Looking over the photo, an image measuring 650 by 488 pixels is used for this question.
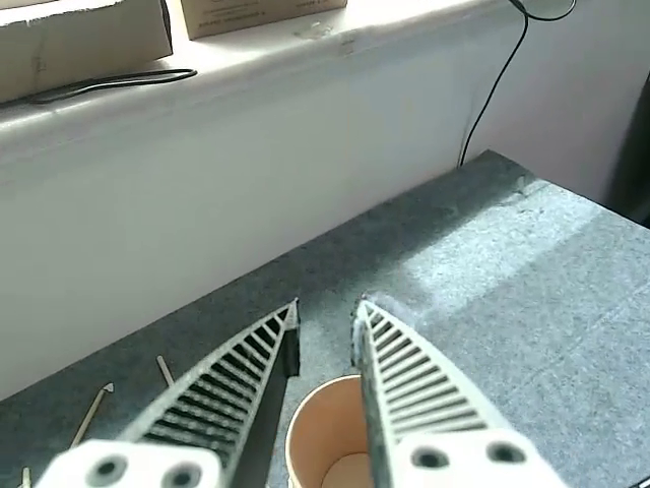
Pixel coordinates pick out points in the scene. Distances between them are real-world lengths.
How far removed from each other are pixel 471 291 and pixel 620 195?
3.602 ft

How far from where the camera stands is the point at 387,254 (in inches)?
23.17

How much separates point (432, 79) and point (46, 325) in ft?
1.712

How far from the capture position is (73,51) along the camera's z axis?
13.22 inches

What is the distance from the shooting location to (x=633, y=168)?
1.296 m

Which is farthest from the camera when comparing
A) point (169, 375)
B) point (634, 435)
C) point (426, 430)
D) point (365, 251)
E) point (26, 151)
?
point (365, 251)

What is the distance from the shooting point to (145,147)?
1.340 feet

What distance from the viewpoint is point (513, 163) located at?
0.729m

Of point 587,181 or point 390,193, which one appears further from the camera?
point 587,181

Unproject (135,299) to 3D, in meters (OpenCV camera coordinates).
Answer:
(-0.204, 0.059, 0.495)

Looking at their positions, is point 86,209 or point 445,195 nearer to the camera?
point 86,209

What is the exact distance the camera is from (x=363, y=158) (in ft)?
1.943

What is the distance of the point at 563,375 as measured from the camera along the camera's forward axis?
44.6 centimetres

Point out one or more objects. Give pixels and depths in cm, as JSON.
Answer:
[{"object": "white wall", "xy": [254, 154], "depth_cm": 48.5}, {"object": "cup", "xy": [325, 442], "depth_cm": 27.3}]

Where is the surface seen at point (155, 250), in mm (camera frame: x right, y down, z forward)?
(-175, 6, 477)

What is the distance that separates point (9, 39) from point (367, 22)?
0.313m

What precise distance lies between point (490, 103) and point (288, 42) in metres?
0.391

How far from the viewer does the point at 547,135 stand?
871 mm
